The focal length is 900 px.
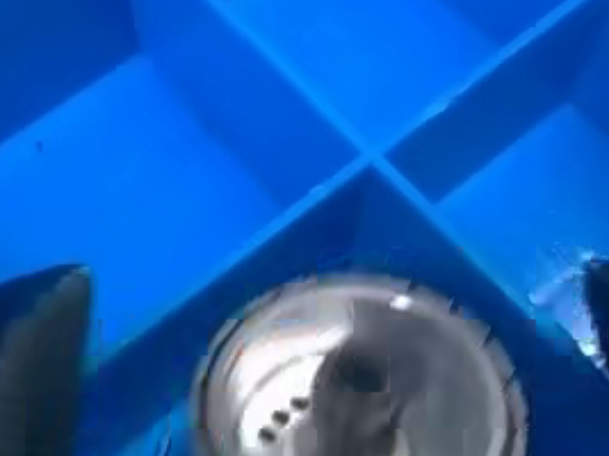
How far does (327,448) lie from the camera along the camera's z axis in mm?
86

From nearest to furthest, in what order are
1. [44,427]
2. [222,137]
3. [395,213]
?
[44,427]
[395,213]
[222,137]

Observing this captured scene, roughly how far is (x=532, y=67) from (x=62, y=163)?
7.5 cm

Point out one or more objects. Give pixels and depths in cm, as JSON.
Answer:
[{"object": "roller", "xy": [359, 422], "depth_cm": 8.6}]

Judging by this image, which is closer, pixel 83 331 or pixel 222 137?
pixel 83 331

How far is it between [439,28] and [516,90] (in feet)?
0.11

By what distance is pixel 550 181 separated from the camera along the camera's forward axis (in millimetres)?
146

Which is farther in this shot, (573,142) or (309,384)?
(573,142)

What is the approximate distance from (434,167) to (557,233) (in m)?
0.03

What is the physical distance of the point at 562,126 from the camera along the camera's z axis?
0.15m

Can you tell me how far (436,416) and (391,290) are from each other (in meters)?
0.01

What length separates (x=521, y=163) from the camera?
148 mm

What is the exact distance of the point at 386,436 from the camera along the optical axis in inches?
3.42

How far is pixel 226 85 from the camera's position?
0.439 feet

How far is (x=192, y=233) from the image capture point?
0.463 feet

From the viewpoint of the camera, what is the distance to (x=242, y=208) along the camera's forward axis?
5.64 inches

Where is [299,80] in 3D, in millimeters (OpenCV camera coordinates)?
(-1, -20, 119)

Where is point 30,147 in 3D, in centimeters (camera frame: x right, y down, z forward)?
(-4.6, -1.4, 14.7)
